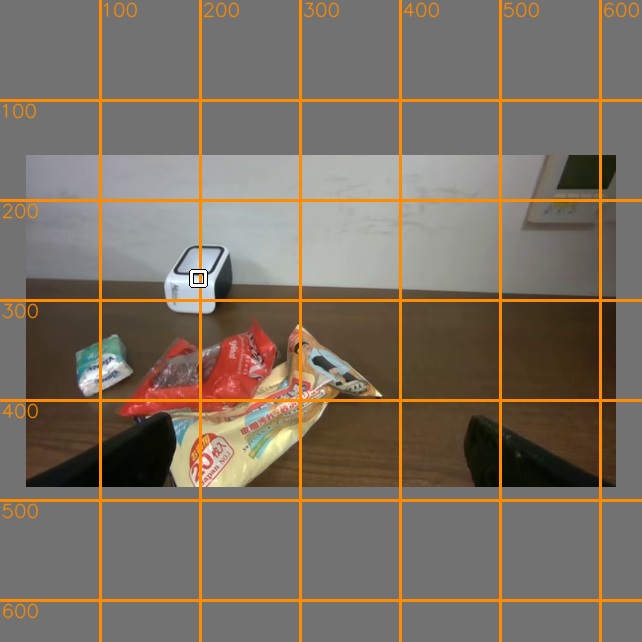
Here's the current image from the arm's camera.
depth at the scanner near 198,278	0.50 metres
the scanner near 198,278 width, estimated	0.12 metres
